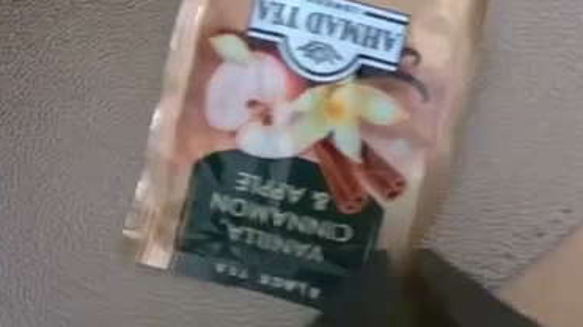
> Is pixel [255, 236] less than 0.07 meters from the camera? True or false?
false
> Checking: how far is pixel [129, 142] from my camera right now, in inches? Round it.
I'd estimate 4 inches.
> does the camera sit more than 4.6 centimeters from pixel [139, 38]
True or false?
true
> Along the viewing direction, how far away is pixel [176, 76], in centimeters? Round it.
Close to 11 centimeters.
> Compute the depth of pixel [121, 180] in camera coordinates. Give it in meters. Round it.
0.11 meters.
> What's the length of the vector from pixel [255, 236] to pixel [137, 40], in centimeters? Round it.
Around 5 centimeters, point to point.
